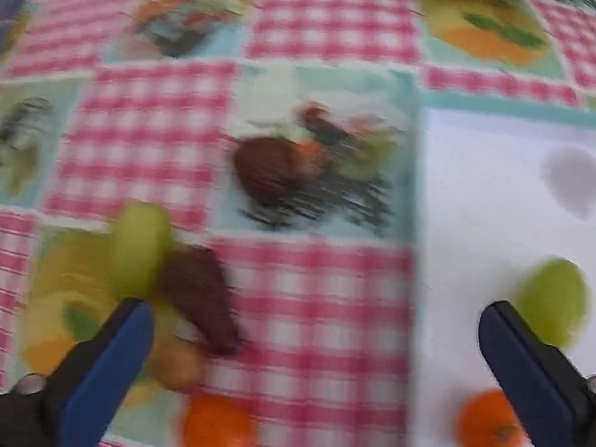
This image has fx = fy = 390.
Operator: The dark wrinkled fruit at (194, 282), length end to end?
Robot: Approximately 4.8 cm
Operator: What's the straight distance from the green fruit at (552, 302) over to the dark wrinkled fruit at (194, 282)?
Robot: Approximately 15.9 cm
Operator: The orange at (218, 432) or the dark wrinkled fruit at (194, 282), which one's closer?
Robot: The orange
